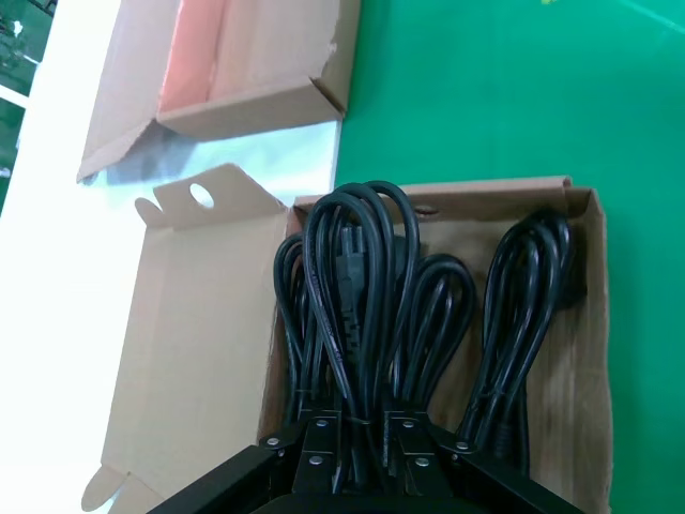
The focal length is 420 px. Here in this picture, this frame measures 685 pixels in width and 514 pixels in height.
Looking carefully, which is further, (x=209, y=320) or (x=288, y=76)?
(x=288, y=76)

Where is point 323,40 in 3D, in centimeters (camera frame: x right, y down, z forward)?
(-1.2, -16.6, 32.4)

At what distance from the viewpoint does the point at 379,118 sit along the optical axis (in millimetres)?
338

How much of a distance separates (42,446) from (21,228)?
295mm

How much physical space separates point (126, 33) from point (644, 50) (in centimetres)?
49.7

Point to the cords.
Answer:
[407,320]

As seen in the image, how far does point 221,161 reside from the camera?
410 millimetres

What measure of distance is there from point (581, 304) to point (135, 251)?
40.8 centimetres

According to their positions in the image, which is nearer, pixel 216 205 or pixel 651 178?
pixel 651 178

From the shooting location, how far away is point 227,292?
0.341 m

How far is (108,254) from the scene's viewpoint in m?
0.462

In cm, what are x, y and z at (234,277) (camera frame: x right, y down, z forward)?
(-8.4, 1.9, 33.8)

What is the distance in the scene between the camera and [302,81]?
31.1 centimetres

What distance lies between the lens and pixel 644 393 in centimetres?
22.3

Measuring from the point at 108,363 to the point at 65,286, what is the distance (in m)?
0.132

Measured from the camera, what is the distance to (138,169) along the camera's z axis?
470 millimetres

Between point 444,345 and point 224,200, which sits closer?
point 444,345

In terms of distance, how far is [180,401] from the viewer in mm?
350
